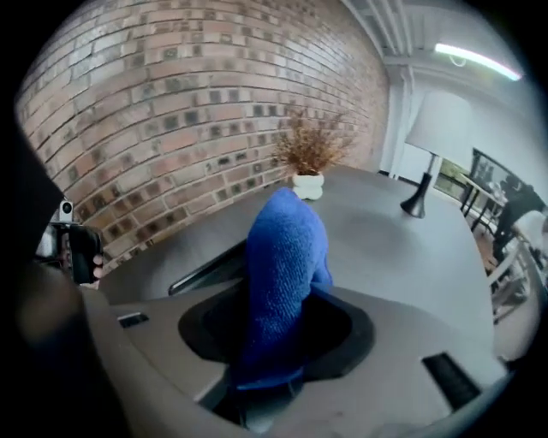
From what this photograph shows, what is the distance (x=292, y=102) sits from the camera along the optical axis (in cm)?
52.0

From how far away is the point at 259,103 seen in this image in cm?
43.5

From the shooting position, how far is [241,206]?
0.424 m

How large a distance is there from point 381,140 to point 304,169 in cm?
294.0

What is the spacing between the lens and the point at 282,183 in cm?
54.5

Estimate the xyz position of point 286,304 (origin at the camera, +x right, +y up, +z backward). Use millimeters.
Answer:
(7, -56, -74)

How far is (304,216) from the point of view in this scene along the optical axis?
0.341ft

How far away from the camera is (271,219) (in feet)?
0.333

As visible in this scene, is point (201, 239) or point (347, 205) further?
point (347, 205)

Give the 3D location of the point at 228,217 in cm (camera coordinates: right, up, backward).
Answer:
(-14.1, -0.3, -37.9)

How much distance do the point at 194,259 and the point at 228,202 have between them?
34.6 cm

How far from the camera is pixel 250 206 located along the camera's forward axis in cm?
41.7

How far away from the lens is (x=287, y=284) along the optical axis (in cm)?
7.7

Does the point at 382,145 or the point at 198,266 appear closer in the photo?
the point at 198,266

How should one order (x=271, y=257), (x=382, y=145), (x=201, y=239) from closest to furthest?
(x=271, y=257)
(x=201, y=239)
(x=382, y=145)

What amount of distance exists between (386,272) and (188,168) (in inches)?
24.69

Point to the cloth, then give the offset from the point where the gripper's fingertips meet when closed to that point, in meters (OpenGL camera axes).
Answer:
(282, 257), offset (0.012, 0.026, 0.021)

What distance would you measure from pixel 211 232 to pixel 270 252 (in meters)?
0.296
